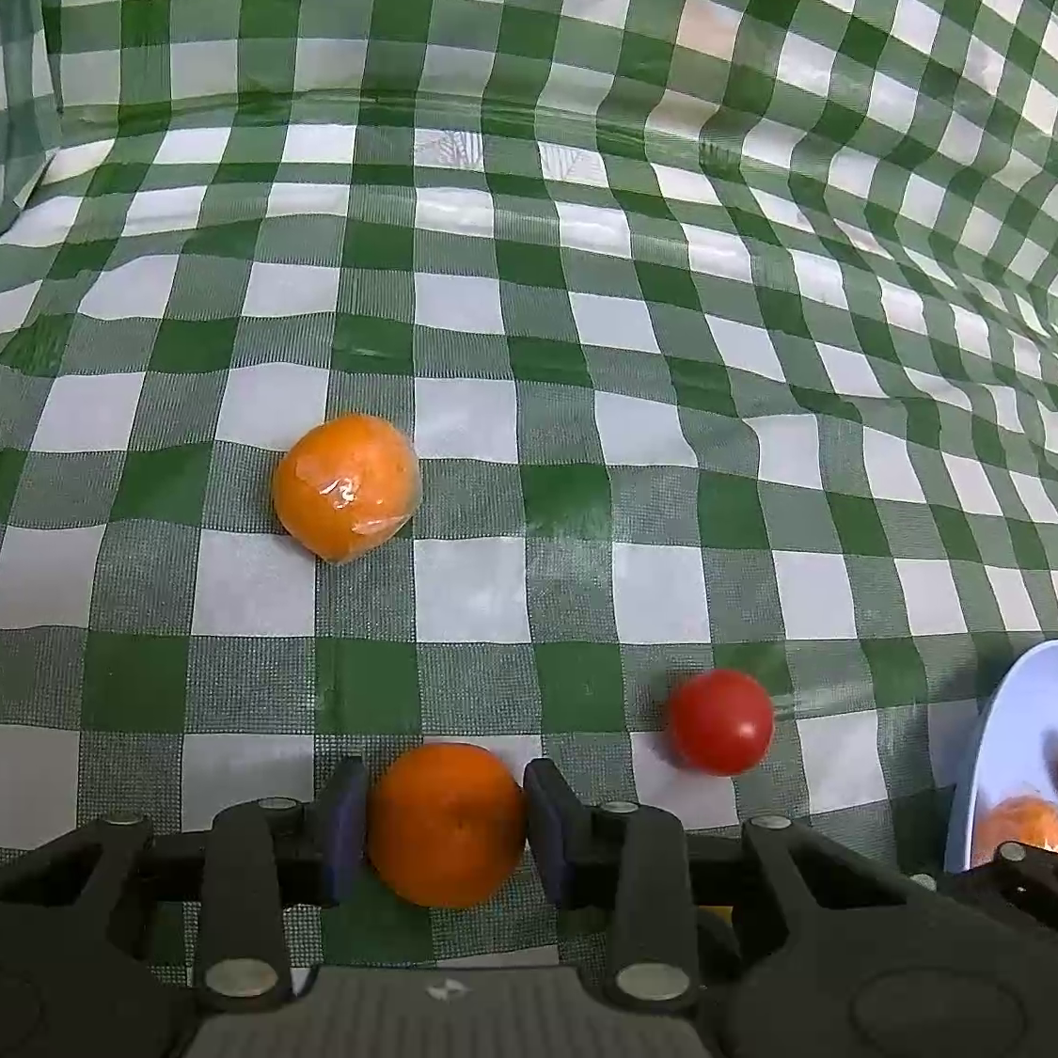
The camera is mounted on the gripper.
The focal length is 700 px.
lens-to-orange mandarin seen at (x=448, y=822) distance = 13.3 centimetres
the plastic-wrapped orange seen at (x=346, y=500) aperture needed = 4.0 centimetres
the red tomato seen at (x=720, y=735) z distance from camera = 17.5 centimetres
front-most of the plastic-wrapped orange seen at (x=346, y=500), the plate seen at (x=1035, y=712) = The plastic-wrapped orange
